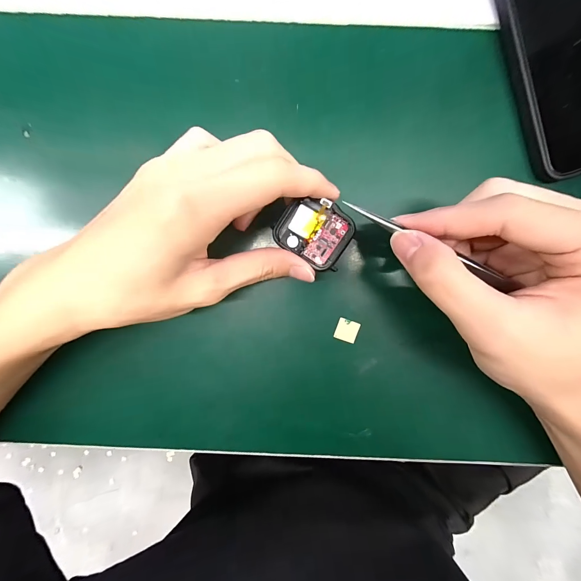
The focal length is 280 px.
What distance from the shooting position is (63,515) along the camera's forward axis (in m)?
1.03

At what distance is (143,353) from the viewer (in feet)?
0.70

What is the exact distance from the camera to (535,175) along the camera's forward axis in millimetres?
186

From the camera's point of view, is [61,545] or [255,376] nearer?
[255,376]

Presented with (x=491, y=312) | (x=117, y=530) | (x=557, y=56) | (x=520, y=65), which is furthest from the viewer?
(x=117, y=530)

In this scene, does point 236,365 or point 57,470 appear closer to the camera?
point 236,365

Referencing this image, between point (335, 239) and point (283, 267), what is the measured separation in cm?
3.6

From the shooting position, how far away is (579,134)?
0.665 ft

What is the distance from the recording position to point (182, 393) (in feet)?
0.71

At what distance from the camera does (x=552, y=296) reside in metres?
0.12

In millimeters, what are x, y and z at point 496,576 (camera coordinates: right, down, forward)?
(801, 1111, 1087)

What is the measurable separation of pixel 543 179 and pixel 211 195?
213 millimetres

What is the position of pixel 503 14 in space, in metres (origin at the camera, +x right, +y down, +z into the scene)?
(0.131, -0.170, 0.171)

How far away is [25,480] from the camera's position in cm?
103.0

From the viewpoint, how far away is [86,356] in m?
0.20

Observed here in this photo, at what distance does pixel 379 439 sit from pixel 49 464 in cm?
140.3

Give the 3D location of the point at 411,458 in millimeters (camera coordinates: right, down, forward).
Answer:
(91, 127, 211)

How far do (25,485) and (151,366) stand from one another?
4.460 feet

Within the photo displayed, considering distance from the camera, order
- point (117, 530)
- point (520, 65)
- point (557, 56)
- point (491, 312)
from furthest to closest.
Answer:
point (117, 530) → point (557, 56) → point (520, 65) → point (491, 312)

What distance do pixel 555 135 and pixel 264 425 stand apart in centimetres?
31.4

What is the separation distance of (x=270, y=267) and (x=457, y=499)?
1.546ft

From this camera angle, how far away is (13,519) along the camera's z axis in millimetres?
208

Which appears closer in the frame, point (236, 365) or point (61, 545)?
point (236, 365)
